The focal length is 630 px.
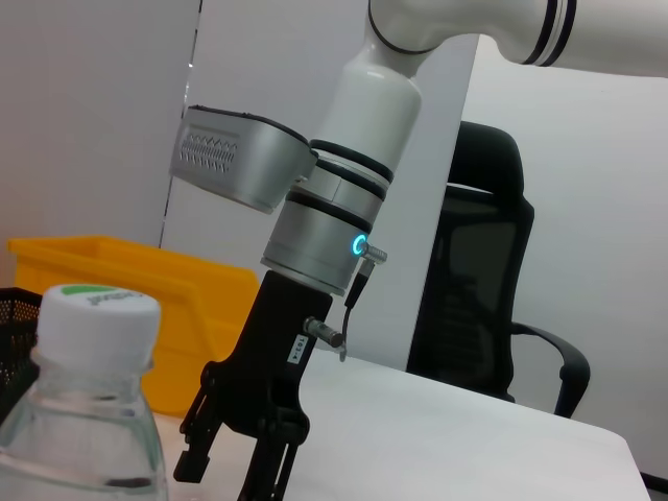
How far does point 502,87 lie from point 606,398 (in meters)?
1.261

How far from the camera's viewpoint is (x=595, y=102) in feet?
7.781

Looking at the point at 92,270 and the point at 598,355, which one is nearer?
the point at 92,270

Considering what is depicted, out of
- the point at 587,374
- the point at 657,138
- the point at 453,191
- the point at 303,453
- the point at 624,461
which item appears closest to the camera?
the point at 303,453

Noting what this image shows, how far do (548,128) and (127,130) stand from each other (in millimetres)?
1972

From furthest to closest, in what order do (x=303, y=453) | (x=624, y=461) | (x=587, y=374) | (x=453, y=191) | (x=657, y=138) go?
(x=657, y=138) > (x=453, y=191) > (x=587, y=374) > (x=624, y=461) > (x=303, y=453)

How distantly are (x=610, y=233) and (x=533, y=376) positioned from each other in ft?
2.007

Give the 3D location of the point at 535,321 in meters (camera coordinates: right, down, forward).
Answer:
(0.815, 0.268, 2.490)

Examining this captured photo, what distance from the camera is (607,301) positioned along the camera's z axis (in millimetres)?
2425

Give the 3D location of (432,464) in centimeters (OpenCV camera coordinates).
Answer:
(9.3, 18.6, 56.0)

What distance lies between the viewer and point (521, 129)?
2434 millimetres

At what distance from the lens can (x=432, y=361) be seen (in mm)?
1881

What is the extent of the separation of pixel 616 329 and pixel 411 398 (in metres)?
1.970

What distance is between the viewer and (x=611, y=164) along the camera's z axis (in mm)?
2376

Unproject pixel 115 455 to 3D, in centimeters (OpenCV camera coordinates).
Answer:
(-5.9, 5.7, 18.0)

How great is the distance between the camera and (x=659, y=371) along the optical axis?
7.945 ft

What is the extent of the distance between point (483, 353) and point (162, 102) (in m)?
1.278

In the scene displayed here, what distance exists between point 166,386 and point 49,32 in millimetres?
363

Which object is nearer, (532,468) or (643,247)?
(532,468)

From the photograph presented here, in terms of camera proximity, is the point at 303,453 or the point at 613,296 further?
the point at 613,296

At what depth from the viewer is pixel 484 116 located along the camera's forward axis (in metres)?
2.462

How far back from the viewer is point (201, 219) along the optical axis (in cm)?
93.4

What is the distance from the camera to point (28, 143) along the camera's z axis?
0.628 m
